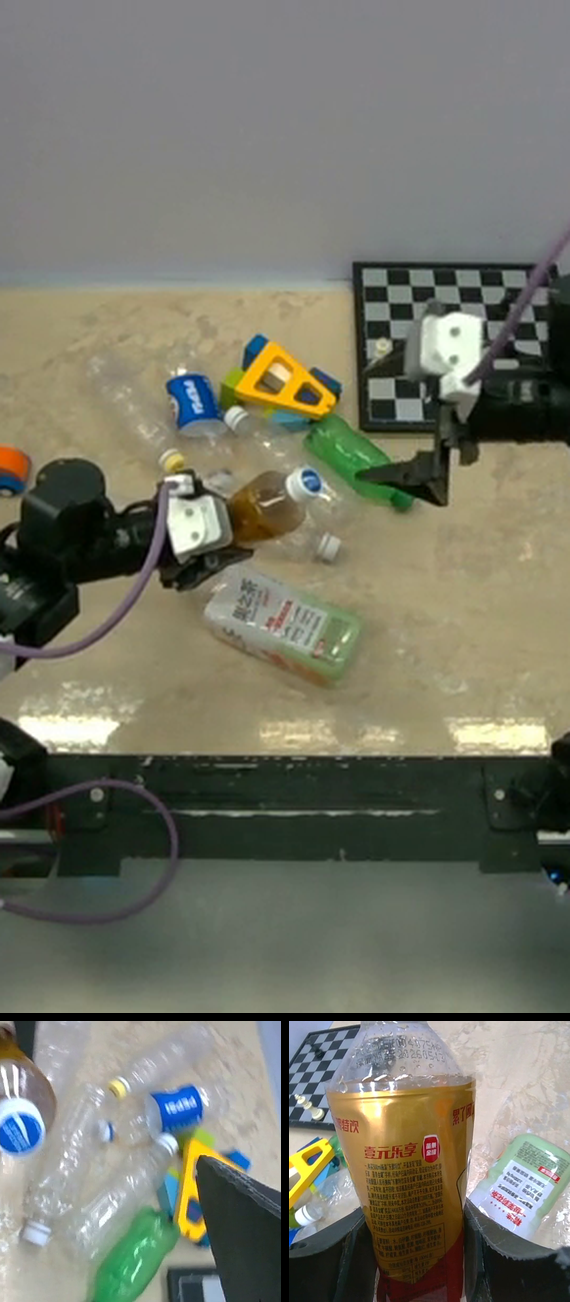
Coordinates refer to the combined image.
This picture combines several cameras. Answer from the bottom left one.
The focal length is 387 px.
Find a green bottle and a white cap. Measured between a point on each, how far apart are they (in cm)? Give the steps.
Green bottle: pixel (138, 1261), depth: about 45.7 cm
White cap: pixel (35, 1233), depth: about 45.1 cm
Offset in the image plane: about 12.6 cm
Depth offset = 45.7 - 45.1 = 0.6 cm
Distance = sqrt(offset in the image plane^2 + depth offset^2) = sqrt(12.6^2 + 0.6^2) = 12.6 cm
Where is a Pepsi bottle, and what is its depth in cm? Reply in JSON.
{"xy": [178, 1107], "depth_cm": 56.0}
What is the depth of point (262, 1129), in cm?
67.2
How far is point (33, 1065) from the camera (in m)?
0.248
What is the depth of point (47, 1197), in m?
0.462
